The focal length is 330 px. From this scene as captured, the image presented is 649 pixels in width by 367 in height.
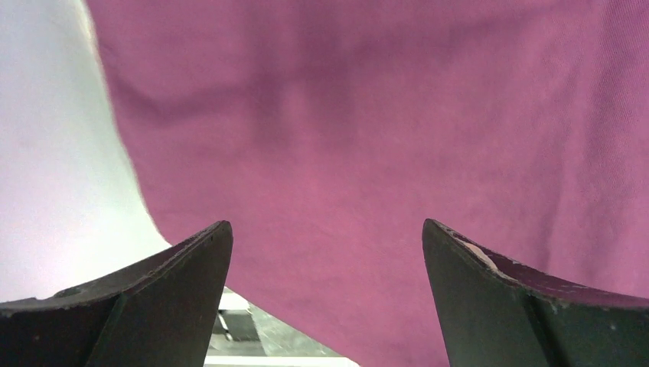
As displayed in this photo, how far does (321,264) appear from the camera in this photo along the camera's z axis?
26.9 cm

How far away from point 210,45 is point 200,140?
64 mm

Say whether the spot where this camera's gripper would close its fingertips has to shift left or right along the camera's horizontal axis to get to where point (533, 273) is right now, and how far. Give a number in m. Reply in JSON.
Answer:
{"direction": "right", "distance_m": 0.055}

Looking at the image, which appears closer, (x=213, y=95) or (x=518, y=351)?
(x=518, y=351)

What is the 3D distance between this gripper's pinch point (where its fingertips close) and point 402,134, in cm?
9.6

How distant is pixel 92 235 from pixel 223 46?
0.202 meters

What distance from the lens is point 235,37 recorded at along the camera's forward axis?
7.78 inches

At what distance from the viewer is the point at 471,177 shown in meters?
0.222

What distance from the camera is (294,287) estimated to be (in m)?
0.281

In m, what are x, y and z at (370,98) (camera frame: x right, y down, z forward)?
(0.025, -0.054, 0.206)

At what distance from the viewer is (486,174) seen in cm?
21.9

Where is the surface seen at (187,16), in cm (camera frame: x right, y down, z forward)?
(-8.5, -10.0, 19.5)

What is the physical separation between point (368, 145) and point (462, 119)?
61mm

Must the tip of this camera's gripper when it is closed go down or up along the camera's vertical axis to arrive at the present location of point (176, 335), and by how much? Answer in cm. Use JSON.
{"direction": "down", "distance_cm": 2.5}

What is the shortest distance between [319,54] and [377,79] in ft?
0.124

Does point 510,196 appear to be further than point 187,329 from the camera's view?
Yes

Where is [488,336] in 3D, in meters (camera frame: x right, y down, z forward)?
(0.042, 0.040, 0.086)

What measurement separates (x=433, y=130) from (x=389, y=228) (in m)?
0.080

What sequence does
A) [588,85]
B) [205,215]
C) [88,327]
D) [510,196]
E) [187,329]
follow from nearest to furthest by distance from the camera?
[88,327] < [187,329] < [588,85] < [510,196] < [205,215]

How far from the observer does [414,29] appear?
7.29 inches

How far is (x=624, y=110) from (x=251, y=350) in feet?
1.215

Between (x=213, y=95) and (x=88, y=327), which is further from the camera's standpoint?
(x=213, y=95)

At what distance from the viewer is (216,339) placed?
1.166 feet

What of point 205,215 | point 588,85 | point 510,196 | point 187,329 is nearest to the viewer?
point 187,329

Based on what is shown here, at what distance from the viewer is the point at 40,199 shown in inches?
10.37

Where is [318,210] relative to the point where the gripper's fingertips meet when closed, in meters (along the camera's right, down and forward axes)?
(-0.006, 0.001, 0.098)

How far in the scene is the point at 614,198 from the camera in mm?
215
